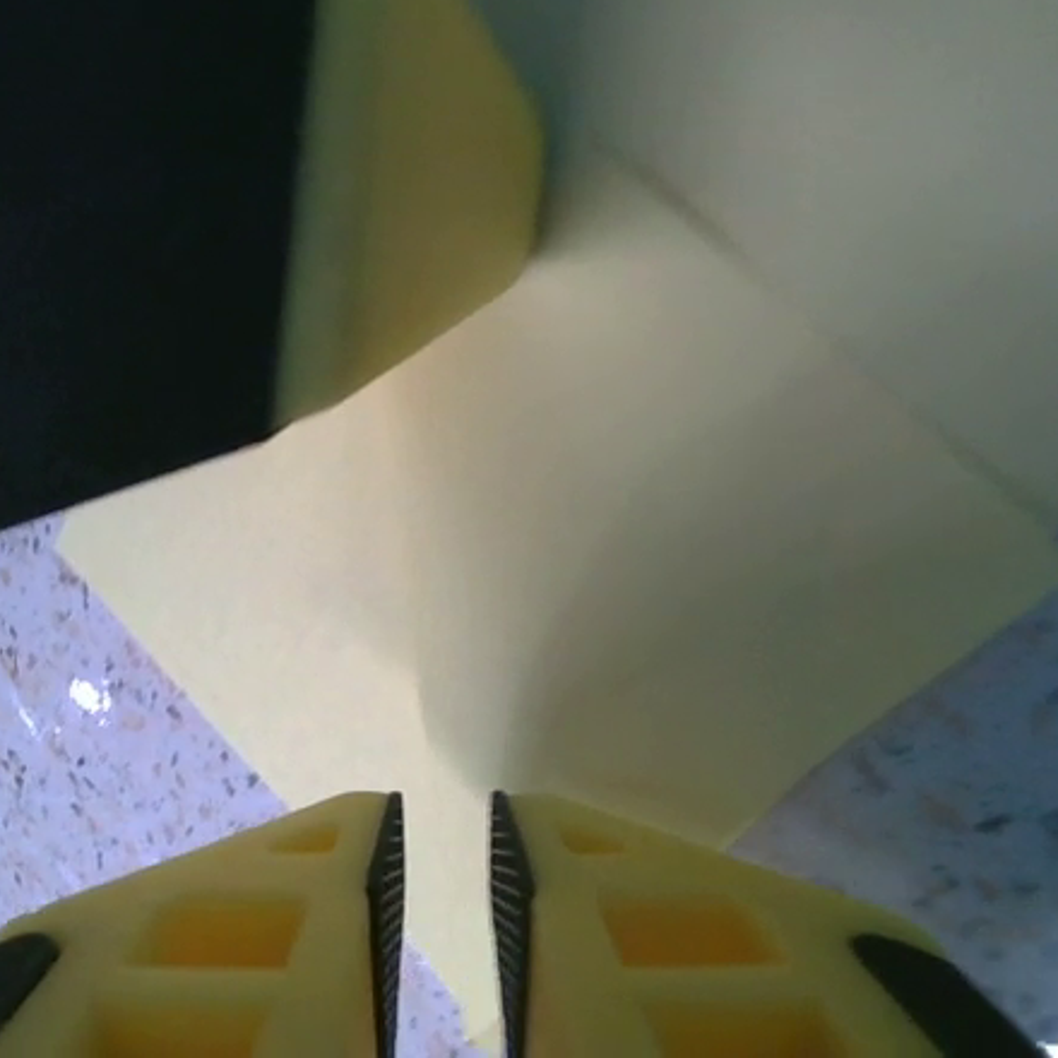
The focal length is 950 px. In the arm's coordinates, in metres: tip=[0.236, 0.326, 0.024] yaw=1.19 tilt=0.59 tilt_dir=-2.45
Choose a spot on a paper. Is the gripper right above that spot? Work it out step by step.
Paper: at (619, 554)
Where the gripper would land: (524, 767)
Gap right in the picture ≈ 0.011 m
Gap up in the picture ≈ 0.027 m
Picture right, in the arm's axes = (cos(yaw), sin(yaw)) = (cos(1.19), sin(1.19)) = (0.372, 0.928)
Picture up, in the arm's axes = (-sin(yaw), cos(yaw)) = (-0.928, 0.372)
Move = gap right × picture right + gap up × picture up = 0.011 × (0.372, 0.928) + 0.027 × (-0.928, 0.372) = (-0.021, 0.020) m
New position = tip + move = (0.236, 0.326) + (-0.021, 0.020) = (0.215, 0.346) m
Length of the move = √((-0.021)² + 0.020²) = 0.029 m
Lined up (within 0.02 m)? 0.029 ≥ 0.02, so no
